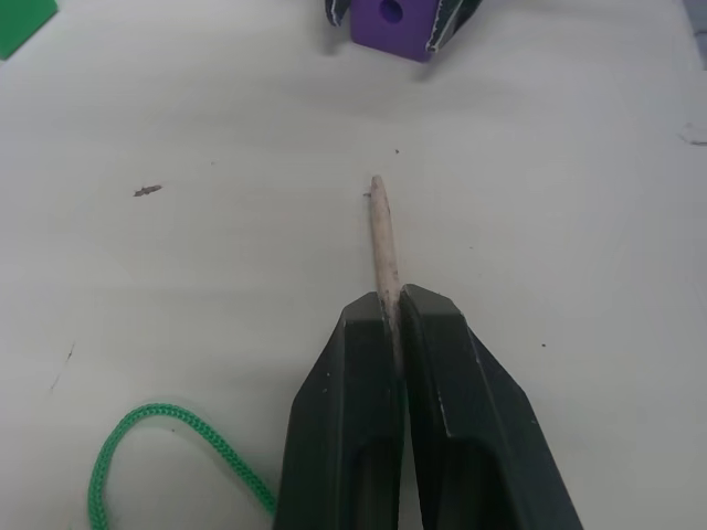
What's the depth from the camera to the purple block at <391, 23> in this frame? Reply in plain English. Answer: 0.137 meters from the camera.
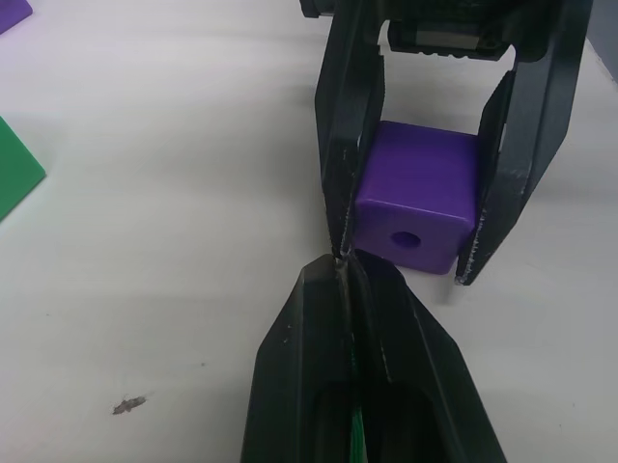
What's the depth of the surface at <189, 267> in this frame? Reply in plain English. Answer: 0.116 meters from the camera.
